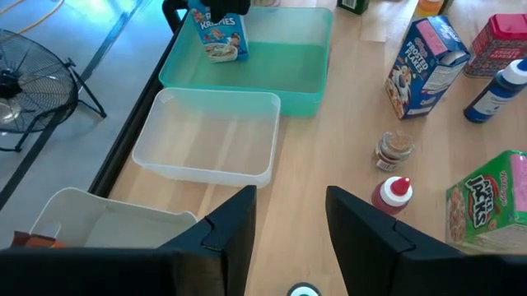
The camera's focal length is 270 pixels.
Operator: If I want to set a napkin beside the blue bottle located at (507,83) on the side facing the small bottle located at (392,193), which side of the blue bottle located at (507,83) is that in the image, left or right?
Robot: left
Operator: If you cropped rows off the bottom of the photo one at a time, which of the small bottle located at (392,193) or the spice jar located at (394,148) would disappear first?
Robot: the small bottle
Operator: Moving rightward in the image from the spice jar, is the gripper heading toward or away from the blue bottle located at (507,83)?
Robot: toward
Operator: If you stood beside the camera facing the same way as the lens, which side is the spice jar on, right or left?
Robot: right
